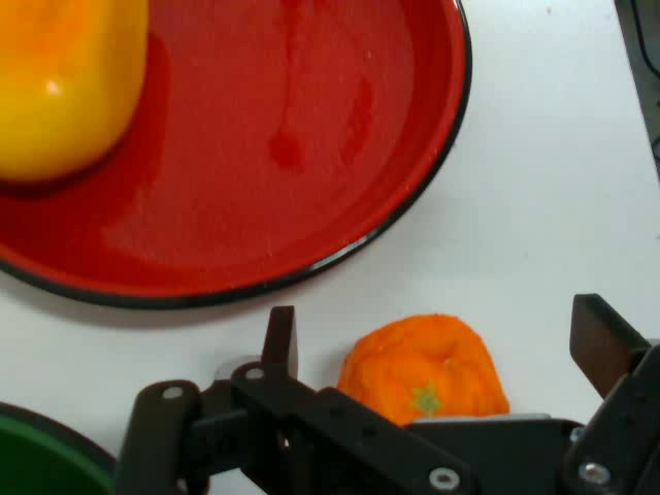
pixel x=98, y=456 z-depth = 8 inches
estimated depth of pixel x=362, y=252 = 10 inches
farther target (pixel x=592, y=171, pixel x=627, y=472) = Pixel x=592, y=171
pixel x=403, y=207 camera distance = 10 inches
